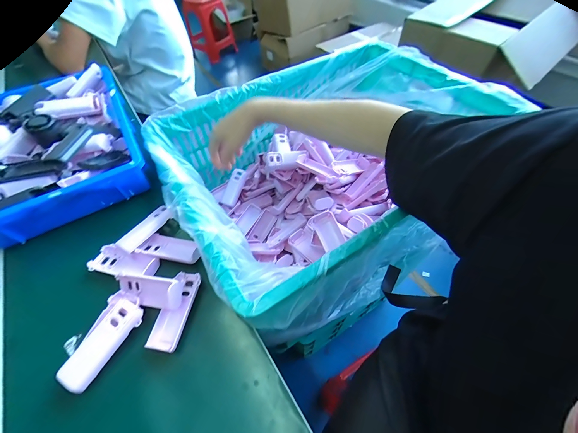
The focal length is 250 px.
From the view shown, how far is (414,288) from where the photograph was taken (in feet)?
3.659

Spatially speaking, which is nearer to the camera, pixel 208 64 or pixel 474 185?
pixel 474 185

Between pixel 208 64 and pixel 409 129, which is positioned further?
pixel 208 64

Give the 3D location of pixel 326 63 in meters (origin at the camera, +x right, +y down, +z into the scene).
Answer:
(0.099, -0.402, 0.662)

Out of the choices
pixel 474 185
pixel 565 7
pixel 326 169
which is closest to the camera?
pixel 474 185

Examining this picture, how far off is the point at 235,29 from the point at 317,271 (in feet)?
8.782

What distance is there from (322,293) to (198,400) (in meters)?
0.683

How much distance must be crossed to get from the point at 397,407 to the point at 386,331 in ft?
2.110

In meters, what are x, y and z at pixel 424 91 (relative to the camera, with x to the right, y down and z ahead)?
(0.325, -0.299, 0.605)

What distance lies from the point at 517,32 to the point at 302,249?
132.2 centimetres

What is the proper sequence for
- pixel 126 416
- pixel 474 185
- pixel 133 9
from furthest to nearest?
pixel 133 9, pixel 126 416, pixel 474 185

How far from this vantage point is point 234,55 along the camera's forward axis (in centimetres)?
238.8

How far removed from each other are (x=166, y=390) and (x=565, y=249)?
92.1cm

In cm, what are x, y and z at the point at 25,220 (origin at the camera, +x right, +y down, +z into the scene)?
(-42.7, 0.6, 41.2)

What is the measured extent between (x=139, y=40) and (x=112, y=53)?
10.8 cm

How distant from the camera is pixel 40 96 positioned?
555mm

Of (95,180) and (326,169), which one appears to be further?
(326,169)

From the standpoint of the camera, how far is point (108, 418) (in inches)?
24.31

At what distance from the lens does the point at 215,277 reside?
0.329m

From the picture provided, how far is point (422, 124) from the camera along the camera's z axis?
0.302 meters

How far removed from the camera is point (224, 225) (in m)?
0.414

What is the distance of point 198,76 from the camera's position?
2.157 metres

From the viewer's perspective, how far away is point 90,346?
316 millimetres
